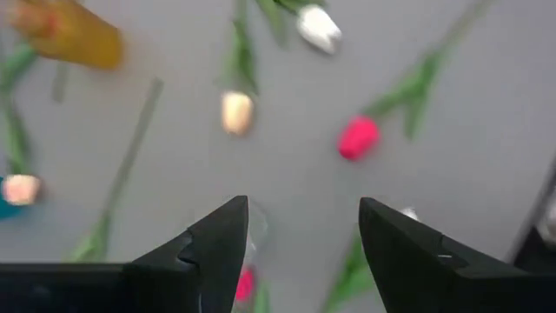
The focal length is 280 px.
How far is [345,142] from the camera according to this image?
276mm

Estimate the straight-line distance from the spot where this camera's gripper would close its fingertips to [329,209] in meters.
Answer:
0.207

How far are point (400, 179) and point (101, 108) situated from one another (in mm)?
390

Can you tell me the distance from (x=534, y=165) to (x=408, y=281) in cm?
27.2

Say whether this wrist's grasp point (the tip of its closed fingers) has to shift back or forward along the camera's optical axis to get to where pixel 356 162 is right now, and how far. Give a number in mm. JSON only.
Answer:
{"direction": "forward", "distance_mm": 190}

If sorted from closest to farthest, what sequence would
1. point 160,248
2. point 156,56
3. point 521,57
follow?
point 160,248 → point 521,57 → point 156,56

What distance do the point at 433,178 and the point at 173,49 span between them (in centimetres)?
33.3

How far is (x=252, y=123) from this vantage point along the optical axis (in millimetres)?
328

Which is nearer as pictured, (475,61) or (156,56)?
(475,61)

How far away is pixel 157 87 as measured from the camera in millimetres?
358

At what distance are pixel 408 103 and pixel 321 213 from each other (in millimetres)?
146

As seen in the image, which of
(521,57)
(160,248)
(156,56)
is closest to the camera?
(160,248)

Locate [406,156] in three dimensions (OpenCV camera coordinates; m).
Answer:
(0.129, -0.001, 0.285)

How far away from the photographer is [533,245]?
25.3 cm

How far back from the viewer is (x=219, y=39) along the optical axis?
334 mm

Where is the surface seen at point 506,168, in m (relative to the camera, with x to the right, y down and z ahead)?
(0.213, 0.009, 0.261)

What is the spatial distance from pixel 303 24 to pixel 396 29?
0.312ft

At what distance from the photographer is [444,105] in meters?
0.274

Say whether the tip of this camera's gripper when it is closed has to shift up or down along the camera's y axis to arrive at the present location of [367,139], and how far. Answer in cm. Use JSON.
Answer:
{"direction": "up", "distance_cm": 3.7}

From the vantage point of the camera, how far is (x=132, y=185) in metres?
0.373

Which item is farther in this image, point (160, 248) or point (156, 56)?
point (156, 56)

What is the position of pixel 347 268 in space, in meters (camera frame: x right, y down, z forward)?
(0.073, 0.119, 0.302)

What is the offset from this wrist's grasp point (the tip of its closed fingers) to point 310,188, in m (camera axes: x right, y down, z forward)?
(0.024, 0.015, 0.204)

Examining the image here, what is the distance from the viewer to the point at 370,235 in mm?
94

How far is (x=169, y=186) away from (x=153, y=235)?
0.230ft

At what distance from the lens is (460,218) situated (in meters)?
0.272
